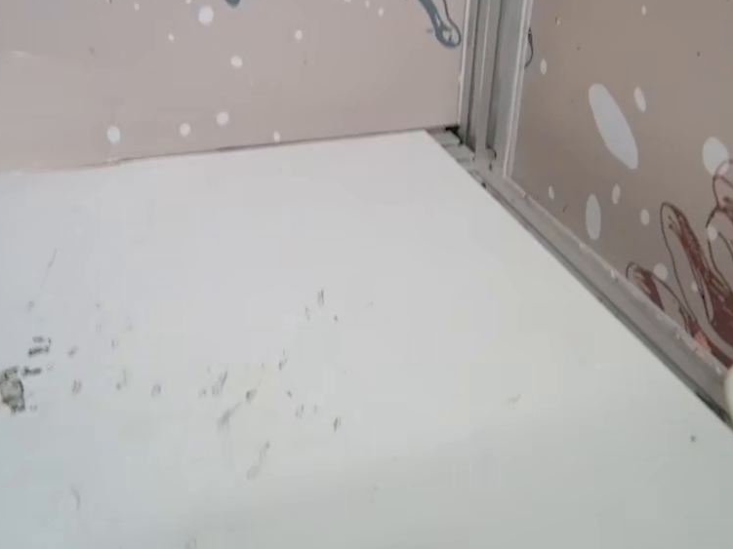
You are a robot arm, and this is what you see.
What's the depth to the spot at pixel (373, 156) in inches? A rough figure will do. Return JSON.

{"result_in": 19}

What distance separates the spot at pixel (299, 259) from the camera in inches? A rough figure will do. Return JSON.

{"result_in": 14}

Give the depth of the spot at pixel (222, 192) relative to the camera. Give it in inches. A rough figure will do. Return JSON.

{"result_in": 17}

Checking: how far is the spot at pixel (123, 168) from my camera right now in inches? A rough figure will do. Return JSON.

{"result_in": 18}

